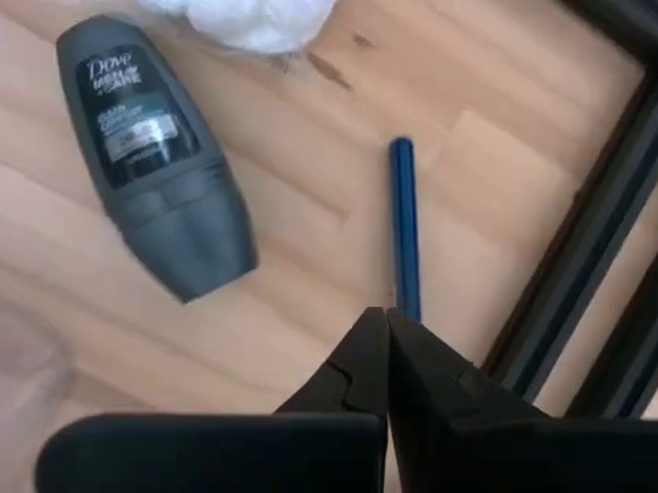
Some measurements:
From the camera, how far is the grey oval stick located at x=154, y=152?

About 156 mm

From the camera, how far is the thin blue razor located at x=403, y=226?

About 195 mm

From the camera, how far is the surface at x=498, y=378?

About 200 mm

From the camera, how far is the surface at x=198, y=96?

About 189 mm

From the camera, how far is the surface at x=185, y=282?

About 159 mm

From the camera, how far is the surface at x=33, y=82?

About 182 mm

